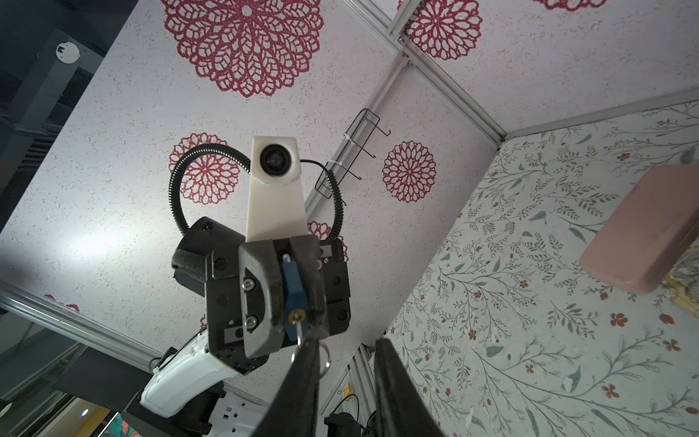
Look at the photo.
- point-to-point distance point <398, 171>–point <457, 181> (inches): 7.8
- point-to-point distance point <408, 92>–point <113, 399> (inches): 46.4
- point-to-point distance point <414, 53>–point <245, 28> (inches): 17.5
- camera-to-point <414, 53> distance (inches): 26.5
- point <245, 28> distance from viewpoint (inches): 24.2
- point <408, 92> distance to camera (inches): 27.7
